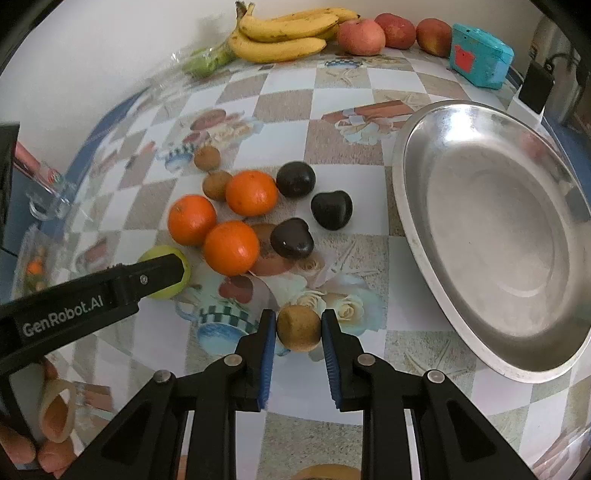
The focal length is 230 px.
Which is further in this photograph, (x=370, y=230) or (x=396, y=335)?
(x=370, y=230)

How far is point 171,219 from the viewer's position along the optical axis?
0.155m

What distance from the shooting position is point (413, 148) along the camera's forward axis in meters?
0.143

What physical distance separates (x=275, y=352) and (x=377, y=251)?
0.301 feet

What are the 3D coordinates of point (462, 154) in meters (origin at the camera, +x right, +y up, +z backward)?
(0.148, 0.080, -0.158)

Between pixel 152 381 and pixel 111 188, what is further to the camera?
pixel 111 188

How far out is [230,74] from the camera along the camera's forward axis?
30.3cm

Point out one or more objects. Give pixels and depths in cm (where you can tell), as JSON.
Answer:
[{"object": "small teal box", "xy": [479, 55]}, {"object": "steel dish", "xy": [498, 239]}, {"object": "small brown fruit", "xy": [299, 328], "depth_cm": 11.4}]

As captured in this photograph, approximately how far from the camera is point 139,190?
23.2cm

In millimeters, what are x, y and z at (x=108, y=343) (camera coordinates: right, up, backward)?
(-188, -99, -159)

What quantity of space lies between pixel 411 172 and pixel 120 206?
0.313 meters

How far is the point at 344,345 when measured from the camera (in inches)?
3.38

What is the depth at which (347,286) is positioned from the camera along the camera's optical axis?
0.140 meters

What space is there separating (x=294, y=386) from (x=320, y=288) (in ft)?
0.211

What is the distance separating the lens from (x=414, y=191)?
13.7 centimetres

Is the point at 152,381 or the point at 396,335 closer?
the point at 152,381

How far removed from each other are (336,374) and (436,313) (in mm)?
87

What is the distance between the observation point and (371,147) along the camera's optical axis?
180 mm
